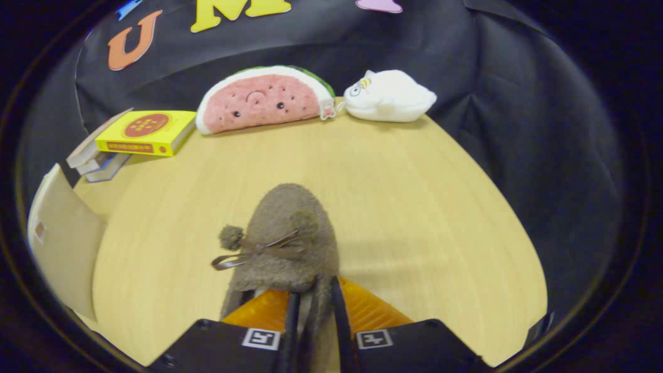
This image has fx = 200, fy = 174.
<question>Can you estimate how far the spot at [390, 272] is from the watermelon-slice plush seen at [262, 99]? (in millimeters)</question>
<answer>about 395 mm</answer>
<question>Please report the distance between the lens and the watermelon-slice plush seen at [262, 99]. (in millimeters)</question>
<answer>about 353 mm</answer>
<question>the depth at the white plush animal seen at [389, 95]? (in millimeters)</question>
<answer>about 353 mm</answer>
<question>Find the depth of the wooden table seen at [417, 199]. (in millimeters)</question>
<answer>about 259 mm</answer>
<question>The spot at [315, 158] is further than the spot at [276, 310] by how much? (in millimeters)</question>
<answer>about 243 mm</answer>
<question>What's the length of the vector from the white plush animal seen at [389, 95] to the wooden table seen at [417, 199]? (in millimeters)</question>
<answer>about 245 mm</answer>
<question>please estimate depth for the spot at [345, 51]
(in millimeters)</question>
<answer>about 539 mm</answer>
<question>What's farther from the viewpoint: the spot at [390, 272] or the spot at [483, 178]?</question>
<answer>the spot at [483, 178]</answer>
